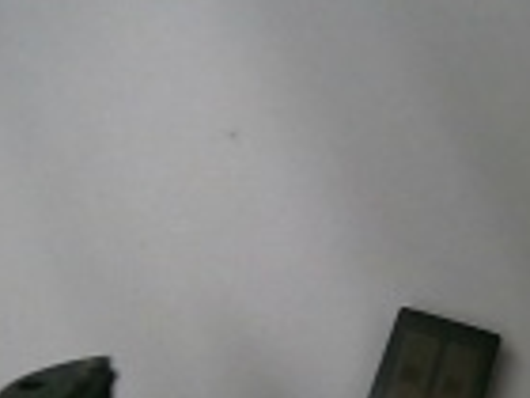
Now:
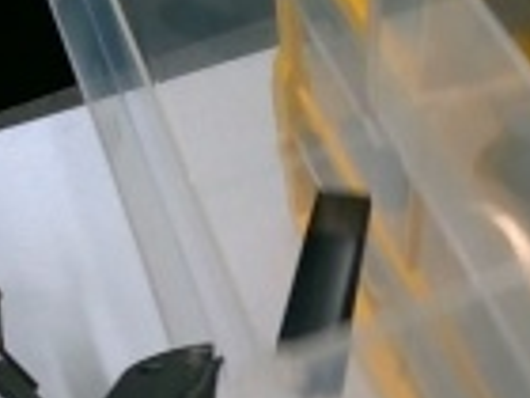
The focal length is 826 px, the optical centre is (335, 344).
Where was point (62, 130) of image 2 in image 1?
out of view
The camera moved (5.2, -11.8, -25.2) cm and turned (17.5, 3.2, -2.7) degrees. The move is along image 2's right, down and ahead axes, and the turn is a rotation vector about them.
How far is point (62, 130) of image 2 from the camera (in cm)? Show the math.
Match in image 1: out of view, so can't triangulate
Depth ≈ 55.2 cm
